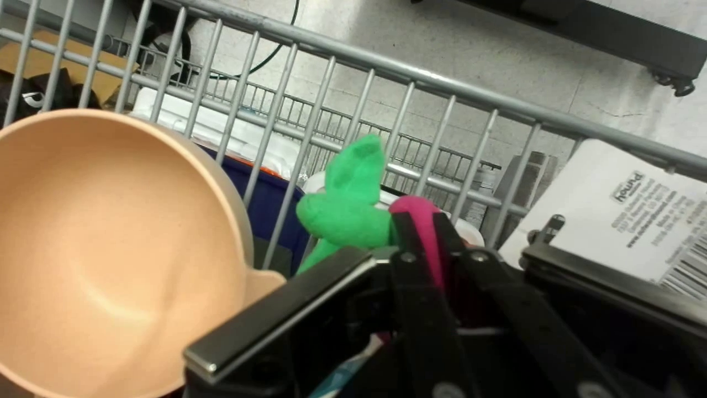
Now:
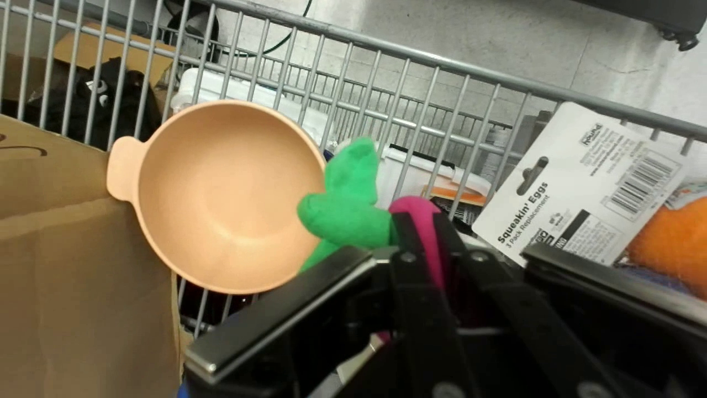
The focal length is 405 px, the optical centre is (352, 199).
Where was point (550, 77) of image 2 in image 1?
hidden
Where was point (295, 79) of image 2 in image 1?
[270, 104]
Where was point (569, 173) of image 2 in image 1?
[596, 241]
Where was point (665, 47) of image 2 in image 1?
[659, 92]
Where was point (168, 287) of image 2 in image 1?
hidden
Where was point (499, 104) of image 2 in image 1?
[489, 144]
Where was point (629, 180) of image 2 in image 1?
[688, 257]
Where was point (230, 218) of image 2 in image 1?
[111, 279]
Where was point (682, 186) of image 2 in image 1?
out of view
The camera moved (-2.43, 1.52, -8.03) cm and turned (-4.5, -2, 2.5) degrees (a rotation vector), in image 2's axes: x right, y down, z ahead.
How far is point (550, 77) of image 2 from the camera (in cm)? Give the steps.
In image 1: hidden, so can't triangulate
Estimated depth ≈ 90.6 cm
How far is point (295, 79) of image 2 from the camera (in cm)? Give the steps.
In image 1: (270, 104)
Lens distortion: small
Corrected for the turn = (270, 104) rotated by (4.5, 2, -2.5) degrees = (278, 74)
Disparity in x = 278 − 295 = -17 px
Pixels from centre = 278 − 352 = -74 px
Depth = (focal length × move right − pixels from centre × move ahead) / disparity = (405 × (-2.43) − (-74) × (-8.03)) / (-17) = (-984.15 − 594.22) / (-17) = -1578.37 / (-17) = 92.8 cm
